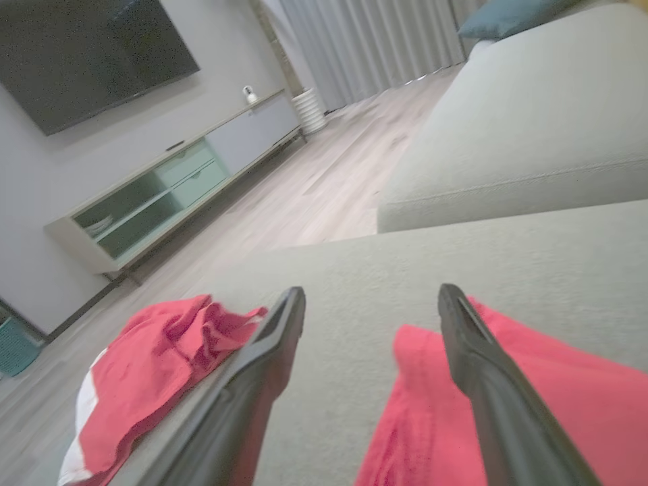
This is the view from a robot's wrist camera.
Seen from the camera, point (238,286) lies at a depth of 1.7 feet.
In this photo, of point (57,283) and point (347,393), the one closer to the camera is point (347,393).
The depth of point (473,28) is 4.6 feet.
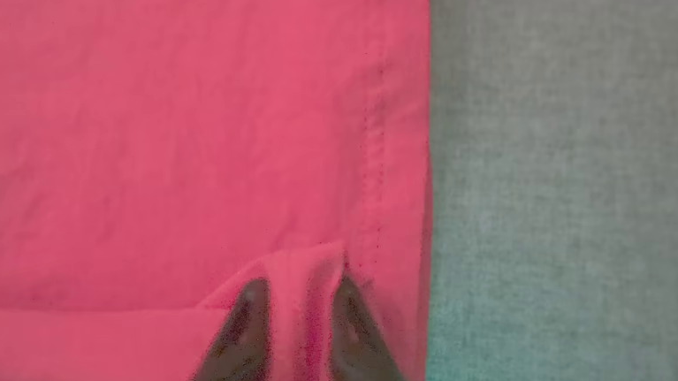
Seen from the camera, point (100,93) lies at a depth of 0.5 feet.
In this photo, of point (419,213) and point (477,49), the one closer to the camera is point (419,213).
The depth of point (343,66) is 0.4 feet.
